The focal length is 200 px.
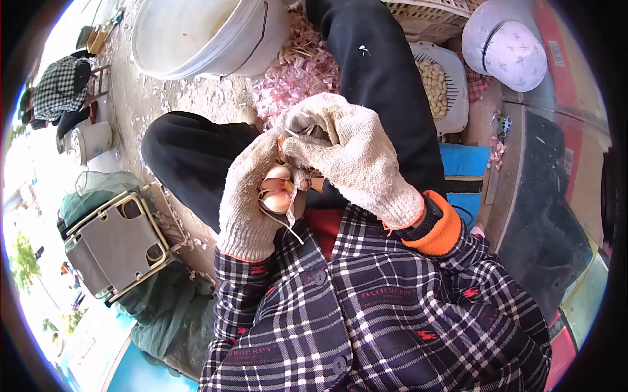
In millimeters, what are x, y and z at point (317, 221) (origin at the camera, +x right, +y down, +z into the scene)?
(10, 29, 251)

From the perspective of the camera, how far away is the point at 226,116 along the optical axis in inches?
24.88

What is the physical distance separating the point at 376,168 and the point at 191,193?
270 millimetres

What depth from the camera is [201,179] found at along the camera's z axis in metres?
0.277

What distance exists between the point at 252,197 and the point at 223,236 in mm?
56

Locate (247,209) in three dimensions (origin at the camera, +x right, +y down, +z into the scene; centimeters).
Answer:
(-6.0, 1.0, 18.8)

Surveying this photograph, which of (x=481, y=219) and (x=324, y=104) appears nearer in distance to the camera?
(x=324, y=104)

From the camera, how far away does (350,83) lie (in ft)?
0.796

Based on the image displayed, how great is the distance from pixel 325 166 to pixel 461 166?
1.456ft

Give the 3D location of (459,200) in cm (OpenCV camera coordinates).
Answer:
(40.7, 0.4, 43.7)

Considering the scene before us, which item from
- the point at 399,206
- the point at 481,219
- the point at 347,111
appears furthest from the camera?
the point at 481,219

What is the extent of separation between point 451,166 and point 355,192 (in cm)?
40.4

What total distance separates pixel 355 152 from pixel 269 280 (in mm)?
191

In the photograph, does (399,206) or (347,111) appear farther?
(399,206)

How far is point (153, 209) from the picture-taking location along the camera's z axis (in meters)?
1.137

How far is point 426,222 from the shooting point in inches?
6.91

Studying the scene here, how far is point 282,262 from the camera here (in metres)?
0.247

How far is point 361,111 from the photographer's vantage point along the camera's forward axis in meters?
0.147

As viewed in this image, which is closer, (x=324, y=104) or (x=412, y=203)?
(x=324, y=104)

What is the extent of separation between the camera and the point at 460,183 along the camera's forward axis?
423 mm

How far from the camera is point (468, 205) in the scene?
43.6cm

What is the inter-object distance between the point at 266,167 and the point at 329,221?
0.353 feet

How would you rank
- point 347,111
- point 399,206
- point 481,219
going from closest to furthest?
point 347,111 < point 399,206 < point 481,219
